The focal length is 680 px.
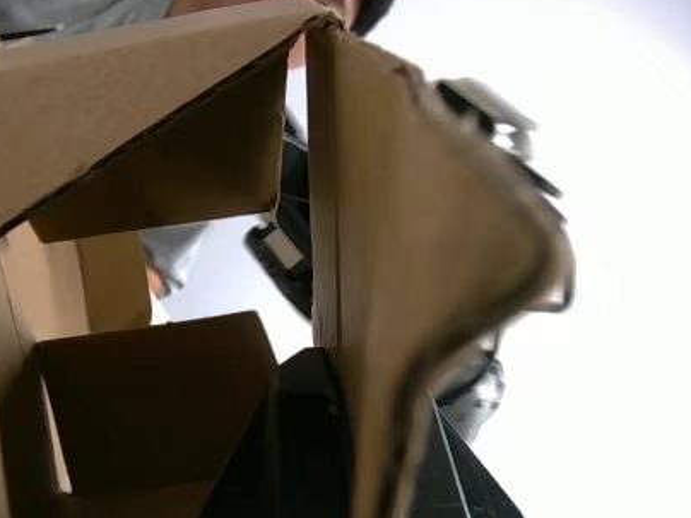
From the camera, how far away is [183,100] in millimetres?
56

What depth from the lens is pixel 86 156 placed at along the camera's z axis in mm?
54

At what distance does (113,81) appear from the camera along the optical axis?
56 mm

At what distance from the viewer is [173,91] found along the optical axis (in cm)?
5.6

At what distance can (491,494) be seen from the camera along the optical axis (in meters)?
0.07

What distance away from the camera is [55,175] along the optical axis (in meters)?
0.05

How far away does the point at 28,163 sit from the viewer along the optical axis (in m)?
0.05

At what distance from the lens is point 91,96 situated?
0.183ft
